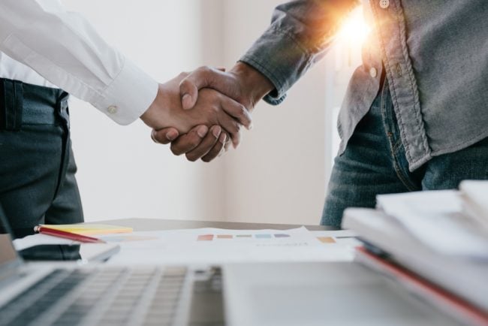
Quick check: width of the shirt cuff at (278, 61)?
Around 5.1 in.
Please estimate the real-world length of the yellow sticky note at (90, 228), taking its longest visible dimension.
Around 4.7 in.
